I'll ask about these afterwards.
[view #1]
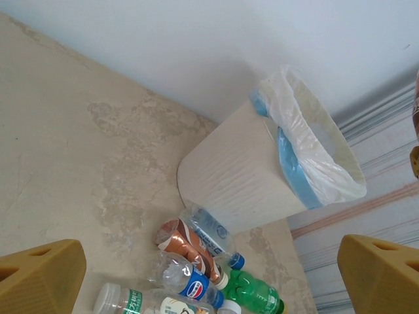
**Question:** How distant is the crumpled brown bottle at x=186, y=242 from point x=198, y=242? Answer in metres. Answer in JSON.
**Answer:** {"estimate_m": 0.029}

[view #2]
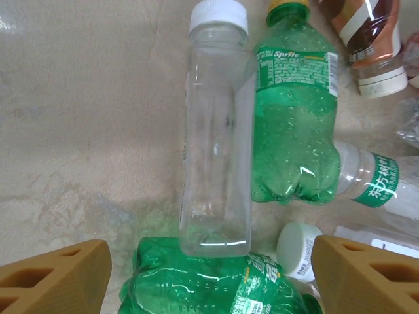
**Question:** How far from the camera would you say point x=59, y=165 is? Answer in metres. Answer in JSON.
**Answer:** {"estimate_m": 0.191}

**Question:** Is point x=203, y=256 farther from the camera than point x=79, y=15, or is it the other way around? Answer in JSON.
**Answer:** {"estimate": "point x=79, y=15"}

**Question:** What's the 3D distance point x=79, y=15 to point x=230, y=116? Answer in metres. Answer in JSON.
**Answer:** {"estimate_m": 0.150}

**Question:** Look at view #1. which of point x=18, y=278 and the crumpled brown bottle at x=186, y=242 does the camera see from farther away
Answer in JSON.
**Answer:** {"estimate": "crumpled brown bottle at x=186, y=242"}

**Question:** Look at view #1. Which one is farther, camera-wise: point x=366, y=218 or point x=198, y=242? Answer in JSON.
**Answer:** {"estimate": "point x=366, y=218"}

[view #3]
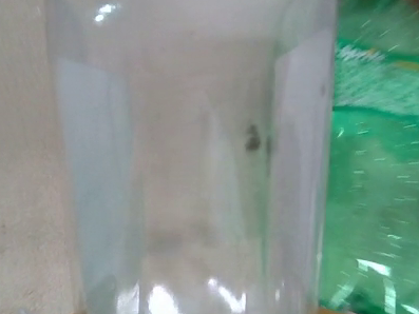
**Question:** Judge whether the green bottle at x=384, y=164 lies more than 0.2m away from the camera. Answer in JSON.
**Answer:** {"estimate": false}

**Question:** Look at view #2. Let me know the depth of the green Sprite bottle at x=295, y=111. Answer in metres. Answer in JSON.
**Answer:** {"estimate_m": 0.156}

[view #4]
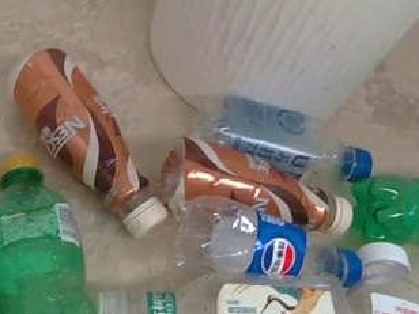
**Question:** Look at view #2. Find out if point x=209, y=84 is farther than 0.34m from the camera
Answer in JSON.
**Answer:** {"estimate": false}

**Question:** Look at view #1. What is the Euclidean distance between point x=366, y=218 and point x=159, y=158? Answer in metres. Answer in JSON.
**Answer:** {"estimate_m": 0.621}

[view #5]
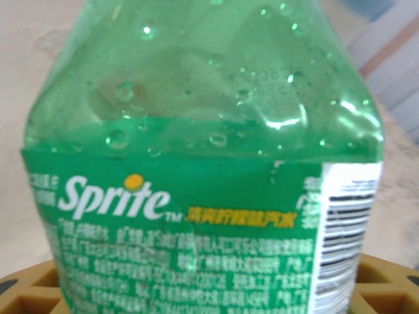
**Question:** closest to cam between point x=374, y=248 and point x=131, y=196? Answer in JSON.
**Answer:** {"estimate": "point x=131, y=196"}

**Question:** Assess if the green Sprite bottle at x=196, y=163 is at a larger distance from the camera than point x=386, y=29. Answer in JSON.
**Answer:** {"estimate": false}

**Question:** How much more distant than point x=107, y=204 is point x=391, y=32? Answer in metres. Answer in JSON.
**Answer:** {"estimate_m": 0.574}

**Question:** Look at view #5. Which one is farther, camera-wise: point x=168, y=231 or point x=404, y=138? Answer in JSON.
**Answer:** {"estimate": "point x=404, y=138"}

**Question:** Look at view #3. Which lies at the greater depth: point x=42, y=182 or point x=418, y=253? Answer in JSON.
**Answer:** {"estimate": "point x=42, y=182"}

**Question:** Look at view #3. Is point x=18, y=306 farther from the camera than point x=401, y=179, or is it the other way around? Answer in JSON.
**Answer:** {"estimate": "point x=18, y=306"}

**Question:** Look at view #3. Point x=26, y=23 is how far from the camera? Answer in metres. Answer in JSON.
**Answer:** {"estimate_m": 0.183}

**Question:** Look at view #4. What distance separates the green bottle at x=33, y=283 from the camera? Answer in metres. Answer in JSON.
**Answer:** {"estimate_m": 0.308}

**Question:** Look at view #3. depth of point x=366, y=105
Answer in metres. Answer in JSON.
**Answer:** {"estimate_m": 0.147}

